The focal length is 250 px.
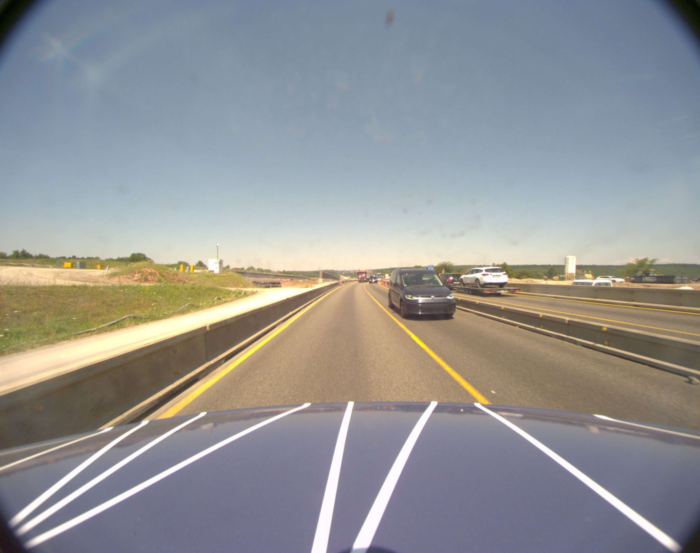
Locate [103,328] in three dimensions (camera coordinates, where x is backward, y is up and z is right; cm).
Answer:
(-926, -185, -934)

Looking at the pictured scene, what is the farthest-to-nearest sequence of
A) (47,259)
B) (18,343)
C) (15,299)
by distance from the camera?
(47,259)
(15,299)
(18,343)

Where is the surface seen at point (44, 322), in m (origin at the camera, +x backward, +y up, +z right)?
(-10.10, -1.79, -12.59)

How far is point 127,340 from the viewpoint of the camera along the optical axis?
24.5 feet

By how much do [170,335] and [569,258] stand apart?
332 ft

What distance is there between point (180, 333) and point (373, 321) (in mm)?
6559

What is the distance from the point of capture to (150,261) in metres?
31.5

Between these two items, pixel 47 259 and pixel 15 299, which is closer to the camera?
pixel 15 299

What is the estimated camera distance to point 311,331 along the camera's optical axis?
7682mm

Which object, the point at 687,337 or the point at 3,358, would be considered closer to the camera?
the point at 687,337

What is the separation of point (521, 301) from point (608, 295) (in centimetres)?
350

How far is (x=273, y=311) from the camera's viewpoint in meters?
8.03

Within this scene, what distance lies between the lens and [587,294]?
12265mm

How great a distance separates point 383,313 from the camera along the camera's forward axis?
10770 mm

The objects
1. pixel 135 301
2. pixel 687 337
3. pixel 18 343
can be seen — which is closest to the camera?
pixel 687 337

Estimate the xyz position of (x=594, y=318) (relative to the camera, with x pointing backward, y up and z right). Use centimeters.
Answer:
(-837, -135, 826)

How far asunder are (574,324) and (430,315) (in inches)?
172

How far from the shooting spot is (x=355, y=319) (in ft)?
31.1

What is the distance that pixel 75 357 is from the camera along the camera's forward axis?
5.87m

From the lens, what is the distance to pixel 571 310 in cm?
1019

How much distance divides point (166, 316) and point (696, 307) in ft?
70.0

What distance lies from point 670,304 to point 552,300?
193 inches

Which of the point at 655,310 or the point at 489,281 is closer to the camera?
the point at 655,310
